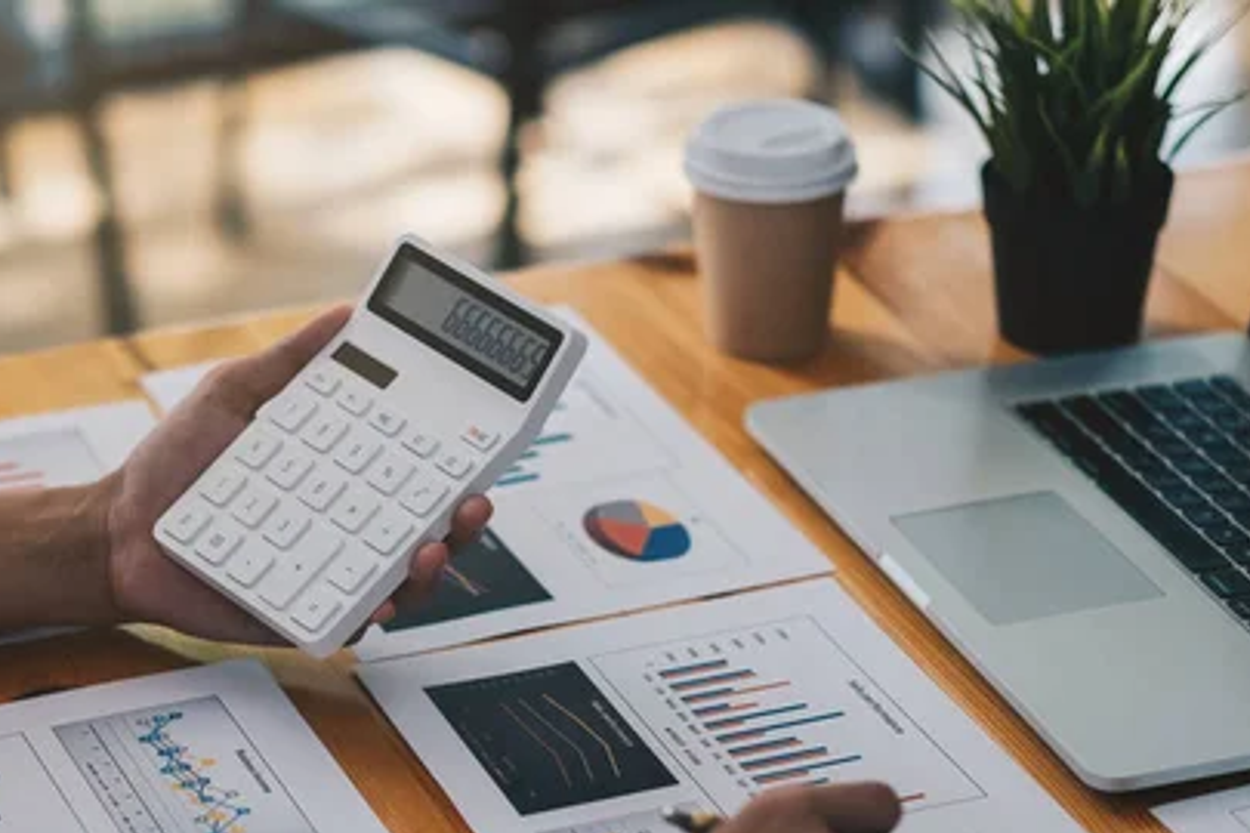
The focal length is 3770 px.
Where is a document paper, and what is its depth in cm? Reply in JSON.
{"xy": [733, 741], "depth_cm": 156.8}
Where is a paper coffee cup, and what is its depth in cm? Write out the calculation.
Position in the image: (770, 223)
Edge pixels: (766, 362), (776, 100)
Size in pixels = √((776 − 766)² + (362 − 100)²) = 262 px
Real size ≈ 12.6 cm
Distance from the camera = focal length × real size ÷ size in pixels = 3770 × 12.6 ÷ 262 = 181.3 cm
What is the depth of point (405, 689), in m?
1.60
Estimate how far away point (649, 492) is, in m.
1.74
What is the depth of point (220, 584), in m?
1.59
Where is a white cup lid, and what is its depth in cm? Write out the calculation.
Position in the image: (773, 152)
Edge pixels: (689, 155), (853, 149)
Size in pixels = √((853 − 689)² + (155 − 149)²) = 164 px
Real size ≈ 7.8 cm
Distance from the camera = focal length × real size ÷ size in pixels = 3770 × 7.8 ÷ 164 = 179.3 cm
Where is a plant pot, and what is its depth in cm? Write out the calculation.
Position in the image: (1072, 263)
Edge pixels: (998, 288), (1162, 229)
Size in pixels = √((1162 − 998)² + (288 − 229)²) = 174 px
Real size ≈ 8.3 cm
Distance from the camera = focal length × real size ÷ size in pixels = 3770 × 8.3 ÷ 174 = 179.8 cm
